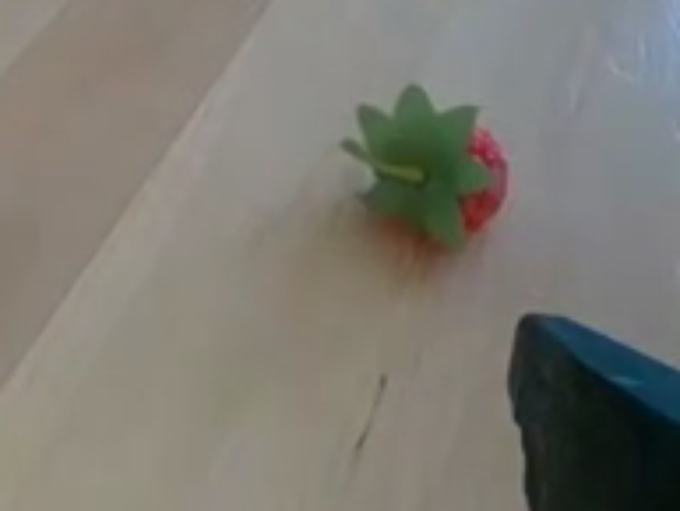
Depth comparison between pixel <149, 481> and pixel <241, 185>: which is farther? Tell me briefly.
Looks like pixel <241, 185>.
What's the distance to the strawberry near <431, 170> from the camera position in cm? Answer in a sentence.
I'd estimate 29.1 cm.
Let me check the distance from the strawberry near <431, 170> to pixel <371, 220>. Report lengths in cm. Tell me briefly.
Straight line: 2.5 cm.
I'm trying to tell which is farther from the camera, pixel <674, 431> or pixel <449, 297>. Answer in a sentence.
It's pixel <449, 297>.
How much distance lies between pixel <512, 255> and pixel <149, 481>, point to point in cm? Answer in a sentence.
It comes to 12.2 cm.
Camera distance of pixel <512, 255> in cm? Tell me briefly.
Maybe 31.8 cm.
Along the viewing direction, how far away is pixel <371, 220> in cm? Answer in a sentence.
It's about 30.8 cm away.
I need to know if pixel <375, 255> is closer than 14 cm to the camera. (Y/N)
N
